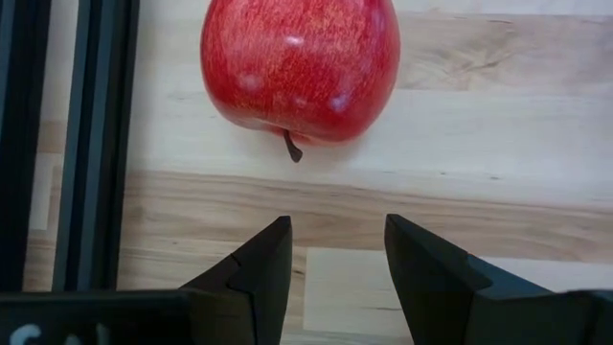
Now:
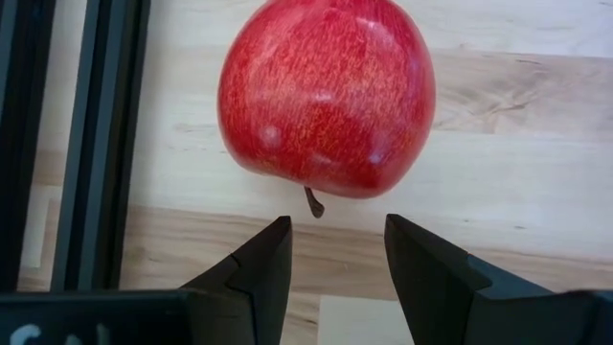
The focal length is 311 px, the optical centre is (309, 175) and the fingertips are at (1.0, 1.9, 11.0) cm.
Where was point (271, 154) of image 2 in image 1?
[246, 93]
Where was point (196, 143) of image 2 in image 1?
[189, 109]
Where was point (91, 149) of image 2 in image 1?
[90, 114]
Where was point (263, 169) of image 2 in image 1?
[242, 112]
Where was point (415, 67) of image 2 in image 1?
[374, 9]
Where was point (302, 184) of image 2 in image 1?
[279, 128]
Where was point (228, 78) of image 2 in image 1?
[207, 27]
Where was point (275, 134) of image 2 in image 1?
[248, 72]
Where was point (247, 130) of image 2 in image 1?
[224, 71]
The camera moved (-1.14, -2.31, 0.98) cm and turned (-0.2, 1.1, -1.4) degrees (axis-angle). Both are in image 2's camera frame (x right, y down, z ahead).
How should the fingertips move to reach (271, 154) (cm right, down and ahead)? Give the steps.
In image 1: (246, 93)
Lens distortion: small
With the camera's turn undone = (246, 93) rotated by (0.2, -1.1, 1.4) degrees = (242, 90)
Disparity in y = 90 - 154 = -64 px
Pixels from centre = 90 - 175 = -85 px
Depth = (focal length × move down - pixels from centre × move ahead) / disparity = (311 × (-2.31) - (-85) × 0.98) / (-64) = (-718.41 - (-83.3)) / (-64) = -635.11 / (-64) = 9.9 cm
Right of the camera = (x - centre x) × depth / focal length = (271 - 309) × 9.9 / 311 = -1.2 cm
Down from the camera = (y - centre y) × depth / focal length = (154 - 175) × 9.9 / 311 = -0.7 cm
Offset = (right, down, depth) - fingertips = (-1.2, -0.7, 9.9) - (1.0, 1.9, 11.0) = (-2.2, -2.6, -1.1) cm
Between the fingers? no
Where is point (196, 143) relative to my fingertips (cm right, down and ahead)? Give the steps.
In image 1: (189, 109)
Lens distortion: small
With the camera's turn undone = (189, 109) rotated by (0.2, -1.1, 1.4) degrees = (184, 104)
Disparity in y = 104 - 143 = -39 px
Pixels from centre = 104 - 175 = -71 px
Depth = (focal length × move down - pixels from centre × move ahead) / disparity = (311 × (-2.31) - (-71) × 0.98) / (-39) = (-718.41 - (-69.58)) / (-39) = -648.83 / (-39) = 16.6 cm
Right of the camera = (x - centre x) × depth / focal length = (196 - 309) × 16.6 / 311 = -6.0 cm
Down from the camera = (y - centre y) × depth / focal length = (143 - 175) × 16.6 / 311 = -1.7 cm
Offset = (right, down, depth) - fingertips = (-6.0, -1.7, 16.6) - (1.0, 1.9, 11.0) = (-7.0, -3.6, 5.6) cm
Between the fingers? no
